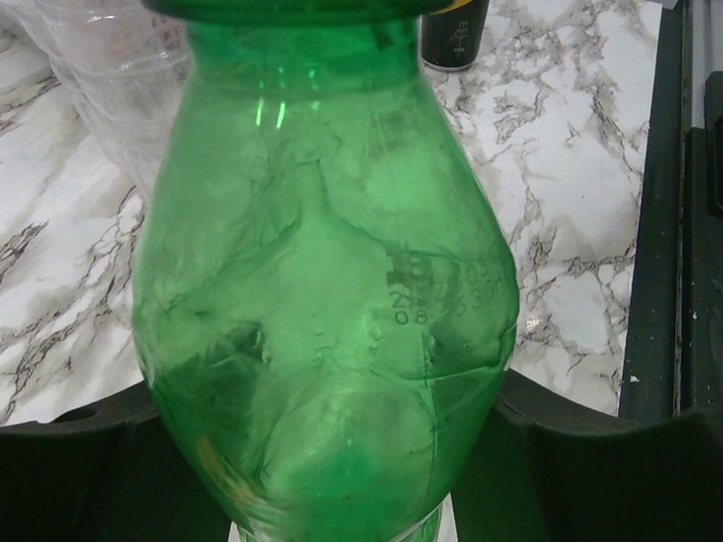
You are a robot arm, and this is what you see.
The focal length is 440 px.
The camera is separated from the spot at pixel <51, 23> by 7.0 inches.
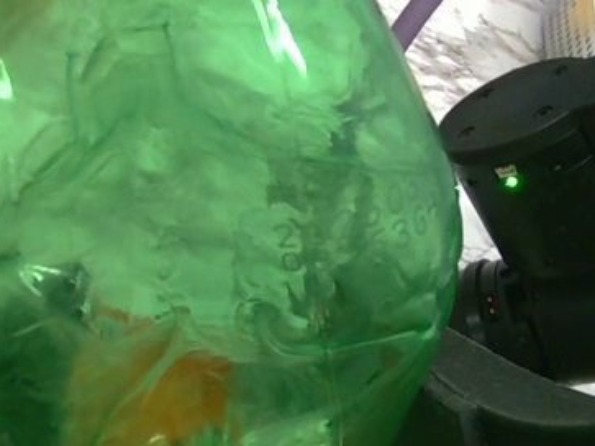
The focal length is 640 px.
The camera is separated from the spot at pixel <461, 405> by 2.8 inches.
